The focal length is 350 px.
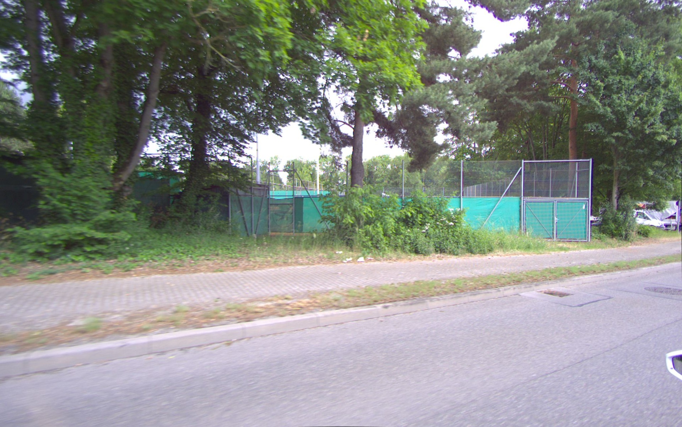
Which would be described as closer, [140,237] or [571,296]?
[571,296]

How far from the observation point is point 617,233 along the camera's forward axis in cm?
1849

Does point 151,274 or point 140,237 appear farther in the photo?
point 140,237

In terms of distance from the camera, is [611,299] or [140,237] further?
[140,237]

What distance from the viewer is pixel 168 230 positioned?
1160 centimetres

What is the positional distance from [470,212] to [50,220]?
56.1 feet

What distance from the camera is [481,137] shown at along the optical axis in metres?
10.8

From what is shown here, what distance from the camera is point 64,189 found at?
7532mm

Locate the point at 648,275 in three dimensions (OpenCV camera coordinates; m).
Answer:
(8.06, 1.50, 9.25)

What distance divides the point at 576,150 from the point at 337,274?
78.7 ft

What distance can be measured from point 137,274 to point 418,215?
27.8 feet

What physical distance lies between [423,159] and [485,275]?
6235 millimetres

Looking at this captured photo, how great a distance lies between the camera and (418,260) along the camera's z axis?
9.44 meters

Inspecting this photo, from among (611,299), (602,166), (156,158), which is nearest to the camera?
(611,299)

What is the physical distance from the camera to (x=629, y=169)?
18.6m

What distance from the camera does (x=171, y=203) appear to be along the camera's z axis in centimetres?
1310

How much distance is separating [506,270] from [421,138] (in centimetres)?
597

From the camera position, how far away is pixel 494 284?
689 cm

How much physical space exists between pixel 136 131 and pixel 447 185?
5016 centimetres

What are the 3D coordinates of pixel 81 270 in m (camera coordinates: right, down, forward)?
(-4.85, 0.97, 6.45)

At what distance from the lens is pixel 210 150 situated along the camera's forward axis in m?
14.1

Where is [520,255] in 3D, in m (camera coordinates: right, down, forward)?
(5.63, 1.20, 11.12)

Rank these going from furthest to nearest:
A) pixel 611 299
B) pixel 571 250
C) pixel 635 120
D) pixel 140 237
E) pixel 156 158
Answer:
pixel 635 120, pixel 156 158, pixel 571 250, pixel 140 237, pixel 611 299
